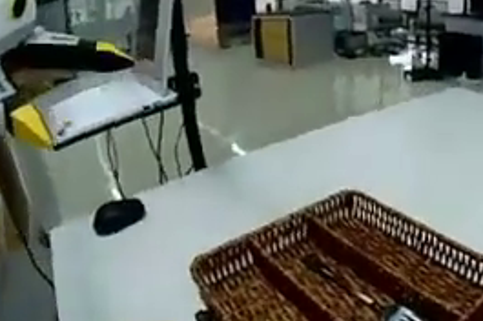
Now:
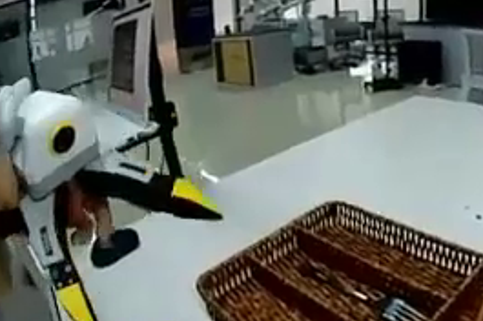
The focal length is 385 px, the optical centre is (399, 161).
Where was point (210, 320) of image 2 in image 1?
[202, 305]
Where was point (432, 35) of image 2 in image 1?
[474, 29]
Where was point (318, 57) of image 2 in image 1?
[358, 42]
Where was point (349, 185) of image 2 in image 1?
[370, 175]
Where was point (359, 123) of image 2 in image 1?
[390, 110]
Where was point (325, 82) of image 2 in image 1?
[364, 67]
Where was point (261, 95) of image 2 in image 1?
[298, 75]
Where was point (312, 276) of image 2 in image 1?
[317, 270]
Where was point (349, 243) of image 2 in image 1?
[362, 238]
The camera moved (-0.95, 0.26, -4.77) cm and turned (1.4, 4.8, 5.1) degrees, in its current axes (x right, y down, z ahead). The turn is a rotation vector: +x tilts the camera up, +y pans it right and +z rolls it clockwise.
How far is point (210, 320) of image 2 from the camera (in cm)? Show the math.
In image 1: (202, 305)
Lens distortion: too large to triangulate
Depth ≈ 40.6 cm
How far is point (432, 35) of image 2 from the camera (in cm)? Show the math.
In image 1: (474, 29)
Lens distortion: too large to triangulate
Depth ≈ 476.0 cm
